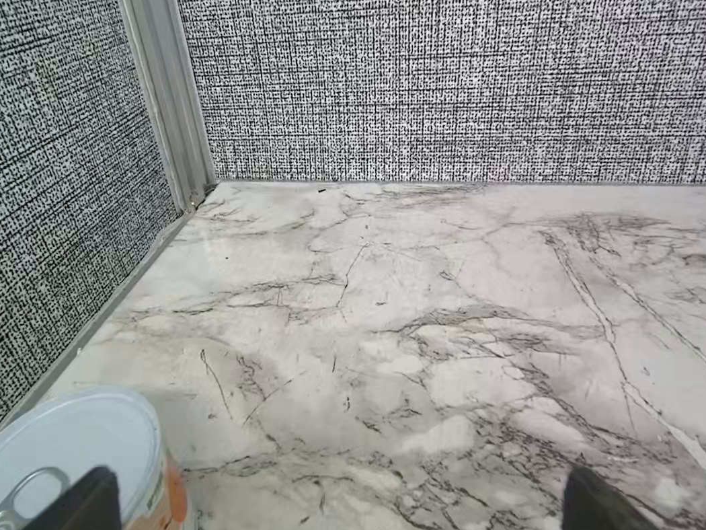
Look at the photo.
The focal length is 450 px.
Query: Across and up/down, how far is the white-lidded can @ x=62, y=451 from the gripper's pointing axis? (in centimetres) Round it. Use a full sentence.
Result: The sideways and vertical offset from the gripper's axis to the white-lidded can @ x=62, y=451 is 11 centimetres to the left and 6 centimetres down.
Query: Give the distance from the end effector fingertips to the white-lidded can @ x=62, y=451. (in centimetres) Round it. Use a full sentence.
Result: The gap from the gripper tips to the white-lidded can @ x=62, y=451 is around 14 centimetres.
